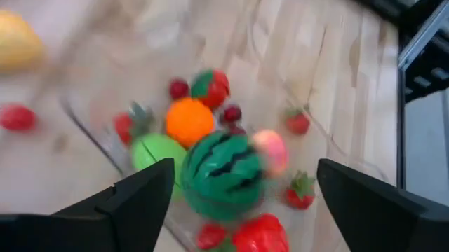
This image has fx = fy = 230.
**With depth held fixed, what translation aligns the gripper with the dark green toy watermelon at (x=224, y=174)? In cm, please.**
Left by 1.2 cm and down by 3.4 cm

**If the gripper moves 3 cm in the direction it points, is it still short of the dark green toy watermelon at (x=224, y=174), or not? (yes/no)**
Yes

